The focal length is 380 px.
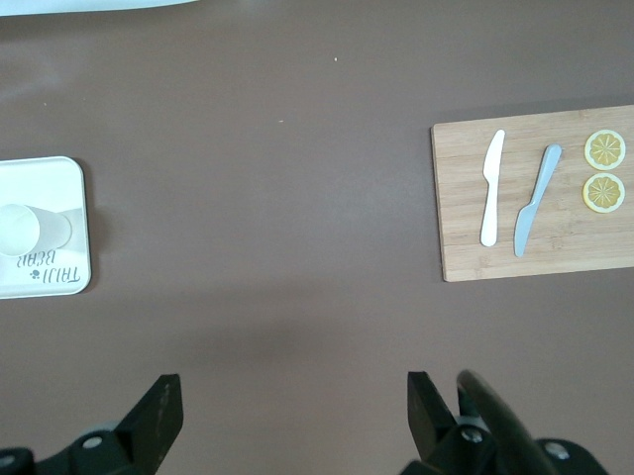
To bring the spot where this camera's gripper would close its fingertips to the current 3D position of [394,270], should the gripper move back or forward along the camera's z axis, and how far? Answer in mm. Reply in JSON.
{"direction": "forward", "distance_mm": 428}

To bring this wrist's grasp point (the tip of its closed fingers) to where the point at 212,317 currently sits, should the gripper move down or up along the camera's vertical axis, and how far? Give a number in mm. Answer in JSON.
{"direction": "down", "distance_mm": 64}

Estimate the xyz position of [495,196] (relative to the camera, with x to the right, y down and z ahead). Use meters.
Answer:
(0.263, -0.064, 0.568)

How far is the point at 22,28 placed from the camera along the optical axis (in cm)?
61.2

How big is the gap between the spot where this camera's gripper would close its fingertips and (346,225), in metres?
0.441

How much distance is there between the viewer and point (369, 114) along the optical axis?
0.590 metres

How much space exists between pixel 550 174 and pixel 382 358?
1.223 feet

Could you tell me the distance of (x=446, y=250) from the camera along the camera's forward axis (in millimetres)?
576

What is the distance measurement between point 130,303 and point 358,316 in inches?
14.32

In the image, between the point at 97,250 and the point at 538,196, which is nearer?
the point at 538,196

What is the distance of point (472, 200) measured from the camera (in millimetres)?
572

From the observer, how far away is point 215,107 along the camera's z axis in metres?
0.601

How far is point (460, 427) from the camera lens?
0.108m

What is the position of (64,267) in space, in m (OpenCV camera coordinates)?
(-0.409, 0.046, 0.610)

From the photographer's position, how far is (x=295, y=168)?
1.956 ft

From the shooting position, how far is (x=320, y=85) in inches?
23.35

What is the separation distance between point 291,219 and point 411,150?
0.697ft

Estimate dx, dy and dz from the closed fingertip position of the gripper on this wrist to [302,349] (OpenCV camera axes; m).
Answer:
(-0.015, 0.114, 0.435)

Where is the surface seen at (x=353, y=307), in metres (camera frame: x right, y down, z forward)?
(0.052, 0.106, 0.595)

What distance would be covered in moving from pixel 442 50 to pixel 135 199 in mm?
533

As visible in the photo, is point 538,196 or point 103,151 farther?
point 103,151

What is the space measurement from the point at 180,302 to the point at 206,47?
406 mm

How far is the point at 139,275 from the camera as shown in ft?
2.000

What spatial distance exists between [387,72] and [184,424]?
25.20 inches

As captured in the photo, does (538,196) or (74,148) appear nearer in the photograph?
(538,196)
